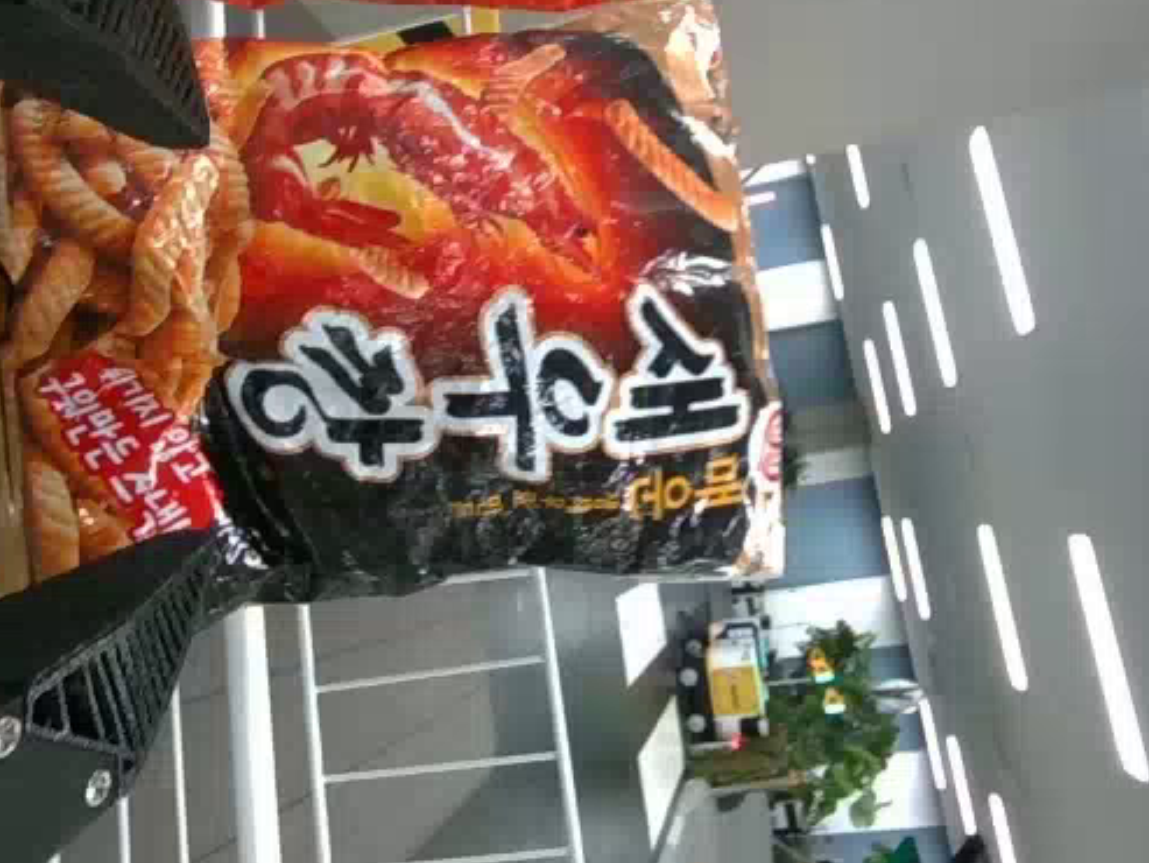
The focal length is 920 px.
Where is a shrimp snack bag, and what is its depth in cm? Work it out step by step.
Position in the image: (423, 330)
Edge pixels: (363, 48), (388, 591)
Size in pixels = √((388 − 363)² + (591 − 48)²) = 544 px
Actual size ≈ 14.1 cm
Depth = focal length × actual size / size in pixels = 920 × 14.1 / 544 = 23.8 cm
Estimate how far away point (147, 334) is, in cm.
21.0
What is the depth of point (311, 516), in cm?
22.4
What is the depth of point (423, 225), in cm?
22.4
